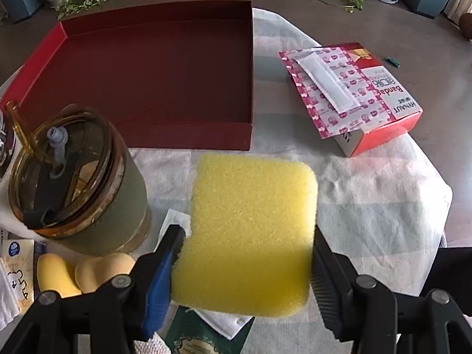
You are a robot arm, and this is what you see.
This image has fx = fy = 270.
Q1. Placing cropped thumbnails of the amber-lidded tumbler and the yellow sponge side by side in their original left-to-right order, which would be at the left end, the yellow sponge or the amber-lidded tumbler?
A1. The amber-lidded tumbler.

Q2. Suppose someone at the camera is told the yellow sponge is leftward of the amber-lidded tumbler. Were they told the truth?
A2. No.

